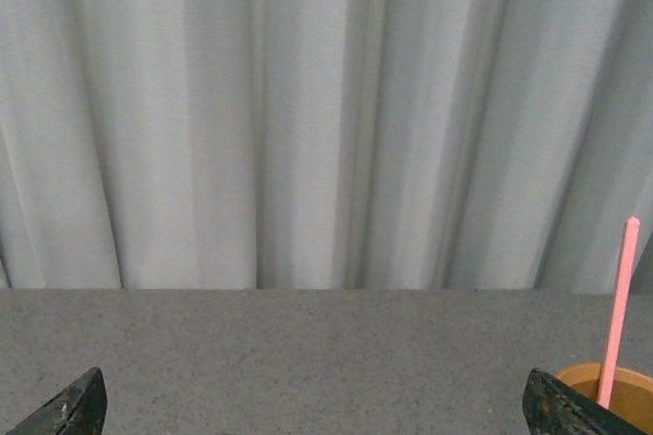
Q: remaining gripper advance to the round wooden holder @ (640,398)?
A: 0.161 m
Q: How far does the camera sit from the pinkish-red chopstick @ (633,225)?
A: 0.319 m
Q: Is the round wooden holder @ (640,398) to your left, gripper-wise? True or false?
A: false
